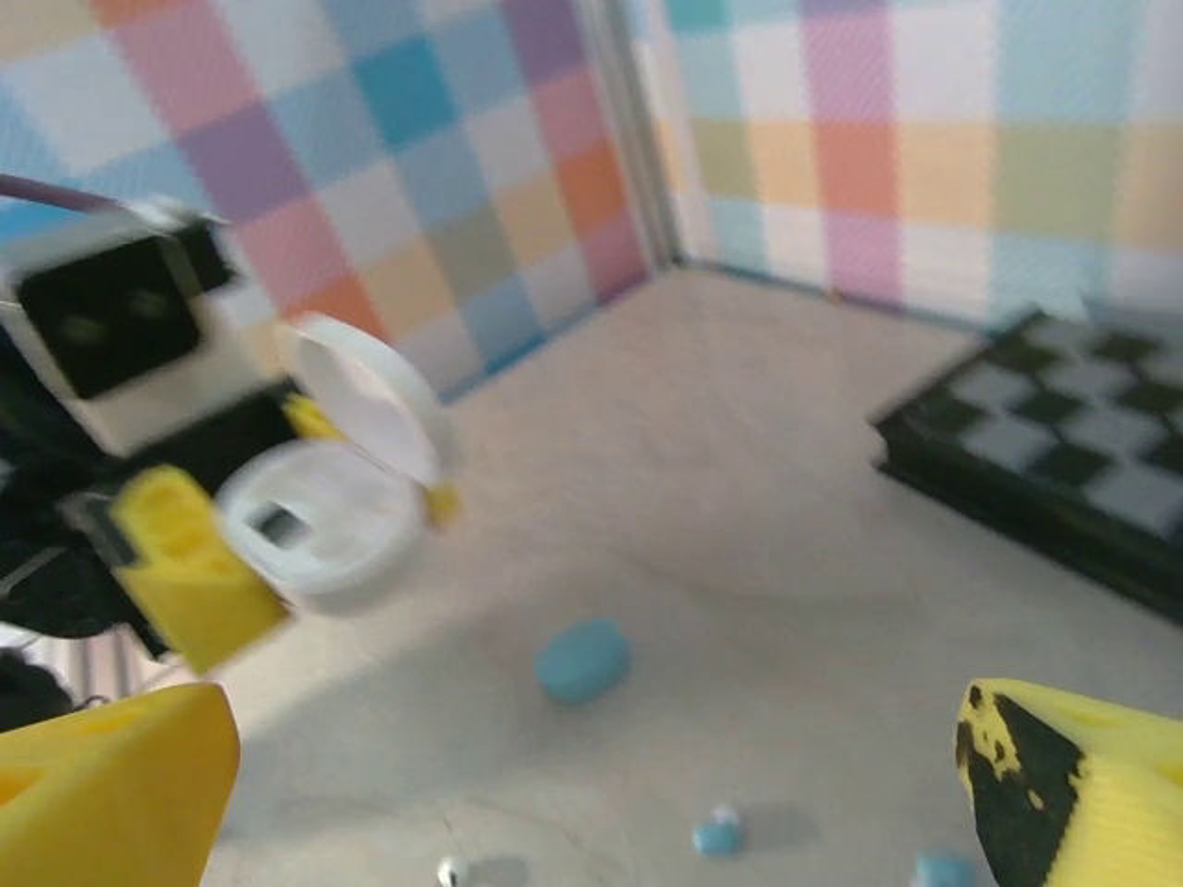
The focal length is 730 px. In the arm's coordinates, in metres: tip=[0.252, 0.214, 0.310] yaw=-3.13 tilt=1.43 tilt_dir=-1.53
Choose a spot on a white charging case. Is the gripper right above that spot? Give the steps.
White charging case: pixel (322, 516)
Where the gripper would land: below the picture
Offset right in the picture ~ -0.067 m
Offset up in the picture ~ 0.073 m
Picture right, in the arm's axes = (cos(yaw), sin(yaw)) = (cos(-3.13), sin(-3.13)) = (-1.000, -0.012)
Picture up, in the arm's axes = (-sin(yaw), cos(yaw)) = (0.012, -1.000)
Move = offset right * picture right + offset up * picture up = -0.067 * (-1.000, -0.012) + 0.073 * (0.012, -1.000) = (0.068, -0.072) m
New position = tip + move = (0.252, 0.214) + (0.068, -0.072) = (0.320, 0.142) m
Length of the move = sqrt(0.068**2 + (-0.072)**2) = 0.099 m
Lined up (within 0.02 m)? 0.099 >= 0.02, so no
